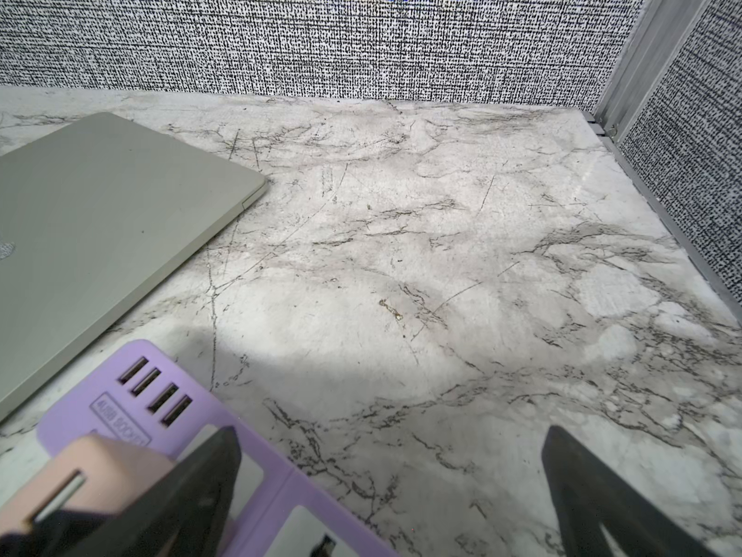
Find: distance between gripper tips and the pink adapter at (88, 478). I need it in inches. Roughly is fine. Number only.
3
